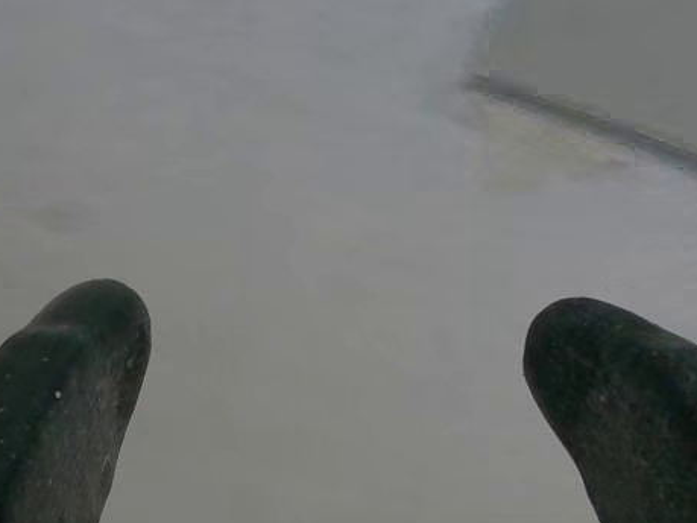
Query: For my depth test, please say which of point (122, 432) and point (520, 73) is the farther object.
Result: point (520, 73)
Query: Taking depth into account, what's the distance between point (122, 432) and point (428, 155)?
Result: 0.287 m
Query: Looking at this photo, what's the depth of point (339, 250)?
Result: 0.368 m
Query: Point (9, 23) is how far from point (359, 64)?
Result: 0.190 m
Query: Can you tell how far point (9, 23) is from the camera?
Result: 0.318 m
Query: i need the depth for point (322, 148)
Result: 0.351 m
